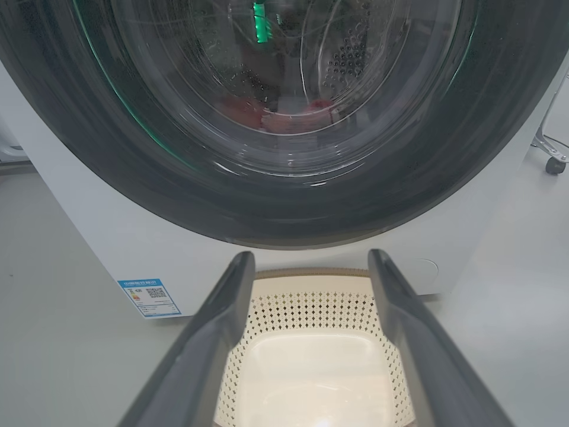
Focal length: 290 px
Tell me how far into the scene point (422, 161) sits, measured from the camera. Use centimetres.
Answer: ~29.8 centimetres
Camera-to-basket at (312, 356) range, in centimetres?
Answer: ~43.8 centimetres
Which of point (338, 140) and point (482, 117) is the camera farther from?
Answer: Point (338, 140)
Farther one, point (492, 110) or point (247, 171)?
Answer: Point (247, 171)
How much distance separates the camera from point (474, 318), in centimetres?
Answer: ~51.2 centimetres
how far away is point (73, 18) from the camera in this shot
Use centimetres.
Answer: ~22.5 centimetres
